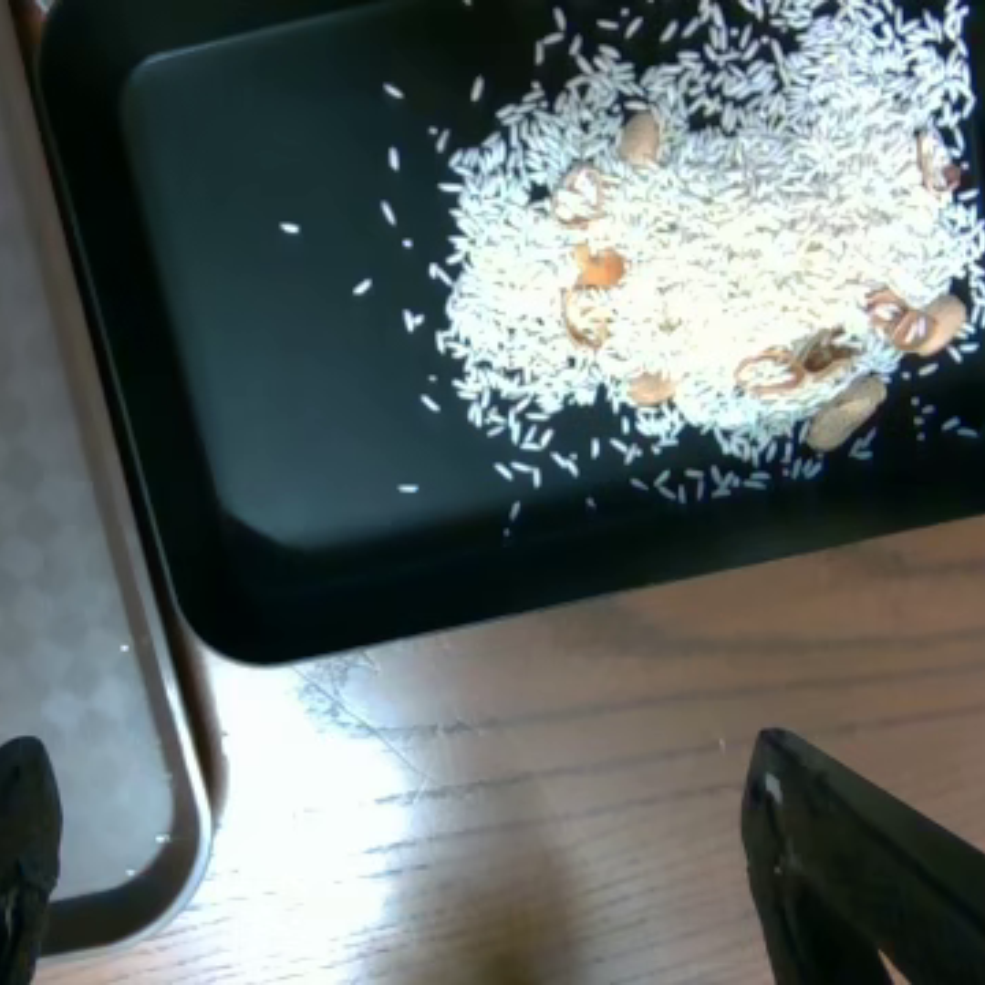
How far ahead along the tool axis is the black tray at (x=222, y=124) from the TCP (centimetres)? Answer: 21.1 centimetres
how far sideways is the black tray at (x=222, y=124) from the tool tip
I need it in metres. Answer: 0.049 metres left
